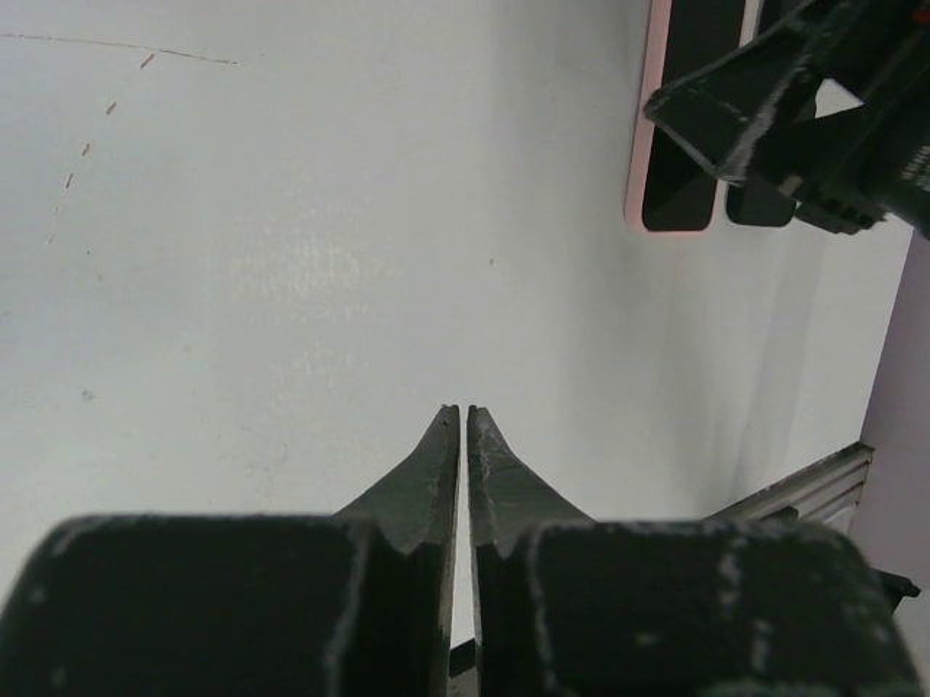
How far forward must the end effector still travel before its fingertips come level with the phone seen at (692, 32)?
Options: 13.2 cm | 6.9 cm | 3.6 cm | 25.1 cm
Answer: 25.1 cm
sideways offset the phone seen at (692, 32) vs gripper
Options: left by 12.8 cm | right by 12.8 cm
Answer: right by 12.8 cm
